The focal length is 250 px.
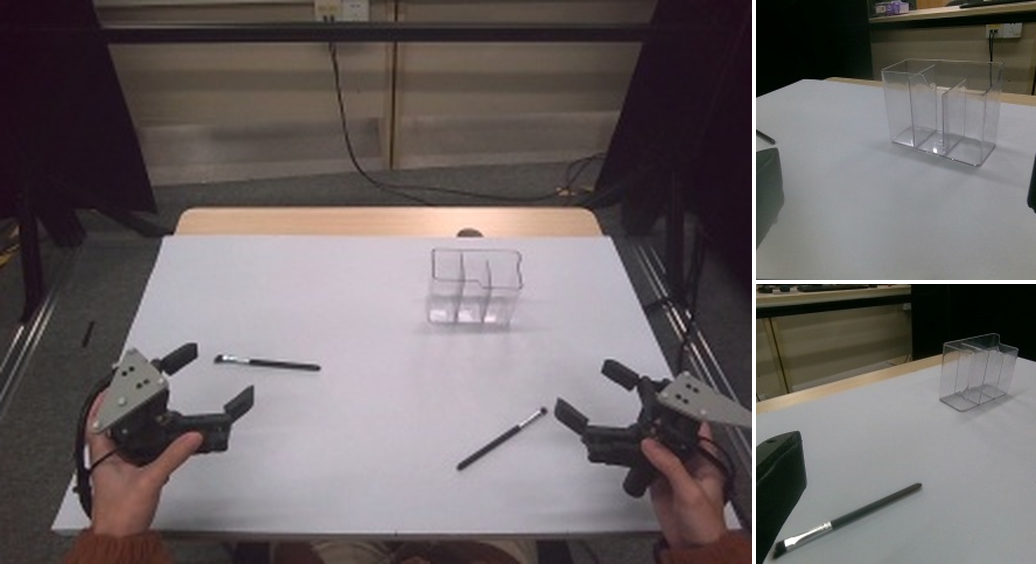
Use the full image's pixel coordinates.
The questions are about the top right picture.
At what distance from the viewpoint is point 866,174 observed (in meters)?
0.29

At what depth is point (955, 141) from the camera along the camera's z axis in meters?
0.29

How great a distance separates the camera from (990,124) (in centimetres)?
27.7

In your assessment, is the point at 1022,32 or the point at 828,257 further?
the point at 1022,32

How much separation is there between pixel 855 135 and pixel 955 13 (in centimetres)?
95.3

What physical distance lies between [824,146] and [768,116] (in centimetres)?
21.0

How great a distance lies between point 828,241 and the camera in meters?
0.21

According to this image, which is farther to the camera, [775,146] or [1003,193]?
[775,146]

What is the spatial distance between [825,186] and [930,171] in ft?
0.39

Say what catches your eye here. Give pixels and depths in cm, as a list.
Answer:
- organizer (941, 111): 27.9 cm

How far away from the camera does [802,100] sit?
1.816 feet

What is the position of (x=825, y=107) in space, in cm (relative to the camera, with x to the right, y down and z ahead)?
(-14.2, -6.4, 49.9)

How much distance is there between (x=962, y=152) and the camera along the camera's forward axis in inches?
11.37

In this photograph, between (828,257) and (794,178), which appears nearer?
(828,257)

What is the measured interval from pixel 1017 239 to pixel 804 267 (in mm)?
168

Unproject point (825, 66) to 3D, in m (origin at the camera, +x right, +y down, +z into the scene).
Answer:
(-0.341, -0.357, 1.202)

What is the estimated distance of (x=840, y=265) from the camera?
0.19 metres

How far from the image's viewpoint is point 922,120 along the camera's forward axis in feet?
0.99
